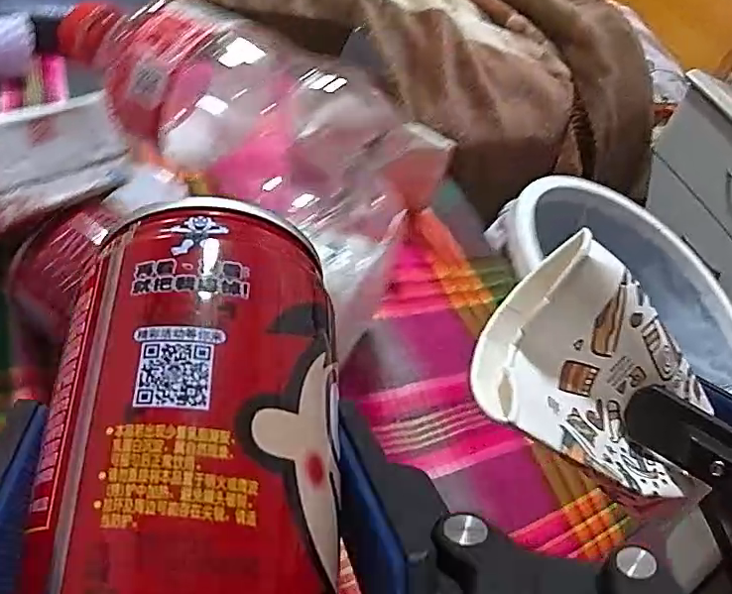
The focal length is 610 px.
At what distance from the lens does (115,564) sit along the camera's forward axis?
67mm

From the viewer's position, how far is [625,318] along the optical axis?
7.11 inches

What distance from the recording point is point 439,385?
0.264m

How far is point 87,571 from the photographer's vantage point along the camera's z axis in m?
0.066

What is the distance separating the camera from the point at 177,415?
7.8 cm

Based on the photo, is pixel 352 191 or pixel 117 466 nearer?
pixel 117 466

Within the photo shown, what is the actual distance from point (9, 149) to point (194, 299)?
11.8 centimetres

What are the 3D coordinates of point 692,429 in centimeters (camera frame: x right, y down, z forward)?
(10.6, 4.2, 17.1)

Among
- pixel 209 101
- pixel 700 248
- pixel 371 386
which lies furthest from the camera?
pixel 700 248

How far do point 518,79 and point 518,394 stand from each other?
29.56 inches

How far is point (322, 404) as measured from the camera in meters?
0.095

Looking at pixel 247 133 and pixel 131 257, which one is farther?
pixel 247 133

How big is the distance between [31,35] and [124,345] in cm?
28.7

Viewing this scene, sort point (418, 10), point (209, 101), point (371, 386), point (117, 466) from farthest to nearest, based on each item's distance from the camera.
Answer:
point (418, 10) → point (371, 386) → point (209, 101) → point (117, 466)

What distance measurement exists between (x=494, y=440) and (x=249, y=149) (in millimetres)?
159

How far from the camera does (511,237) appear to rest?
1.236ft

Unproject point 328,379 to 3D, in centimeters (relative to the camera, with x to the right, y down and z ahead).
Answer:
(-0.6, 1.4, 10.2)

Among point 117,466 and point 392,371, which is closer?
point 117,466

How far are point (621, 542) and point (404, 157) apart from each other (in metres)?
0.217

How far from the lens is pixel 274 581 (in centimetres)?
7.5

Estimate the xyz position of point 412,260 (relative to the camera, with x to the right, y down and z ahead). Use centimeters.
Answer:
(2.4, -1.8, 31.4)

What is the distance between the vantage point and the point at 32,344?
193 millimetres

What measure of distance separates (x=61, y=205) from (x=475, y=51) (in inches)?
28.93
